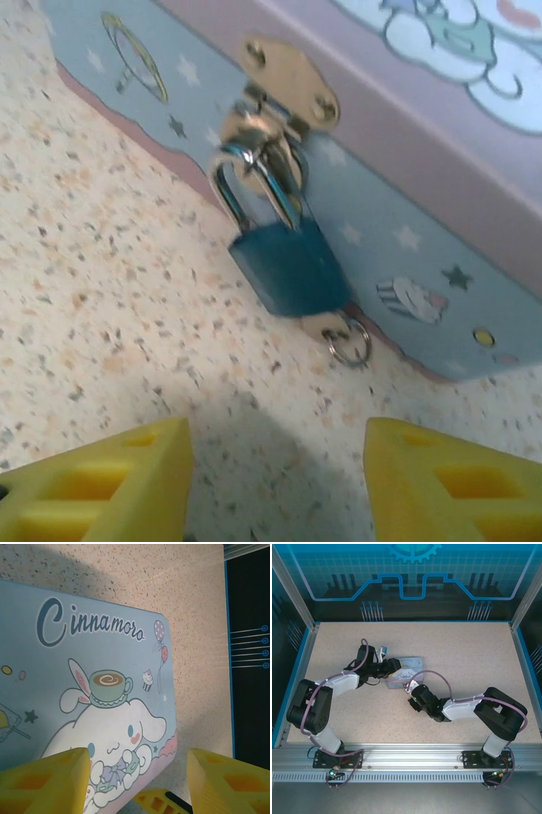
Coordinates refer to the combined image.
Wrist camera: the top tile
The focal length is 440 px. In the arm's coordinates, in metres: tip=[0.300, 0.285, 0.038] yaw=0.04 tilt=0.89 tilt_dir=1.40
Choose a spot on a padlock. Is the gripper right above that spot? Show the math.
Padlock: pixel (287, 270)
Spot straight below the gripper: (252, 444)
Offset right in the picture ~ 0.004 m
Offset up in the picture ~ 0.040 m
Picture right, in the arm's axes = (cos(yaw), sin(yaw)) = (cos(0.04), sin(0.04)) = (0.999, 0.040)
Picture up, in the arm's axes = (-sin(yaw), cos(yaw)) = (-0.040, 0.999)
Move = offset right * picture right + offset up * picture up = 0.004 * (0.999, 0.040) + 0.040 * (-0.040, 0.999) = (0.002, 0.040) m
Target = tip + move = (0.300, 0.285) + (0.002, 0.040) = (0.302, 0.325) m
Distance to move = sqrt(0.002**2 + 0.040**2) = 0.040 m
Lined up (within 0.02 m)? 0.040 >= 0.02, so no
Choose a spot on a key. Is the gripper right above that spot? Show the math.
Key: pixel (343, 334)
Spot straight below the gripper: (252, 444)
Offset right in the picture ~ 0.025 m
Offset up in the picture ~ 0.030 m
Picture right, in the arm's axes = (cos(yaw), sin(yaw)) = (cos(0.04), sin(0.04)) = (0.999, 0.040)
Picture up, in the arm's axes = (-sin(yaw), cos(yaw)) = (-0.040, 0.999)
Move = offset right * picture right + offset up * picture up = 0.025 * (0.999, 0.040) + 0.030 * (-0.040, 0.999) = (0.024, 0.031) m
Target = tip + move = (0.300, 0.285) + (0.024, 0.031) = (0.324, 0.316) m
Distance to move = sqrt(0.024**2 + 0.031**2) = 0.039 m
Lined up (within 0.02 m)? 0.039 >= 0.02, so no
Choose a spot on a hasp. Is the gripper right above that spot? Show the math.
Hasp: pixel (287, 79)
Spot straight below the gripper: (252, 444)
Offset right in the picture ~ -0.008 m (measured in the arm's xy plane; from this camera angle, the point appears right of the landing spot)
Offset up in the picture ~ 0.059 m
Picture right, in the arm's axes = (cos(yaw), sin(yaw)) = (cos(0.04), sin(0.04)) = (0.999, 0.040)
Picture up, in the arm's axes = (-sin(yaw), cos(yaw)) = (-0.040, 0.999)
Move = offset right * picture right + offset up * picture up = -0.008 * (0.999, 0.040) + 0.059 * (-0.040, 0.999) = (-0.010, 0.059) m
Target = tip + move = (0.300, 0.285) + (-0.010, 0.059) = (0.290, 0.344) m
Distance to move = sqrt((-0.010)**2 + 0.059**2) = 0.060 m
Lined up (within 0.02 m)? 0.060 >= 0.02, so no
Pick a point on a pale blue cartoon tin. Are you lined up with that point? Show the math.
Pale blue cartoon tin: pixel (439, 260)
Spot straight below the gripper: (252, 444)
Offset right in the picture ~ 0.029 m
Offset up in the picture ~ 0.034 m
Picture right, in the arm's axes = (cos(yaw), sin(yaw)) = (cos(0.04), sin(0.04)) = (0.999, 0.040)
Picture up, in the arm's axes = (-sin(yaw), cos(yaw)) = (-0.040, 0.999)
Move = offset right * picture right + offset up * picture up = 0.029 * (0.999, 0.040) + 0.034 * (-0.040, 0.999) = (0.028, 0.035) m
Target = tip + move = (0.300, 0.285) + (0.028, 0.035) = (0.328, 0.320) m
Distance to move = sqrt(0.028**2 + 0.035**2) = 0.045 m
Lined up (within 0.02 m)? 0.045 >= 0.02, so no
